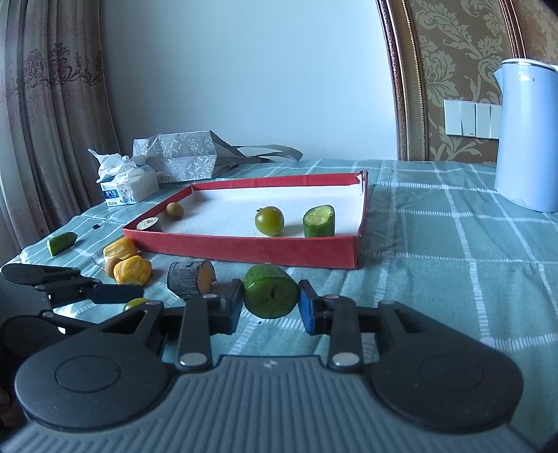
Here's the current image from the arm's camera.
Relative to the camera, the cucumber chunk at 270,295 sits at a depth of 12.5 centimetres.
The red tray at 244,249 has a depth from the camera of 25.6 centimetres.
The image puts pixel 147,194 at a depth of 58.5 centimetres.
Seen from the camera, pixel 83,98 lies at a depth of 84.9 centimetres.
In camera coordinates, pixel 114,371 has a depth of 4.5 centimetres.
From pixel 315,21 to the cucumber chunk at 270,295 it is 77.9 centimetres.
From the camera's viewpoint, the farther of pixel 315,21 and pixel 475,153 is pixel 315,21.
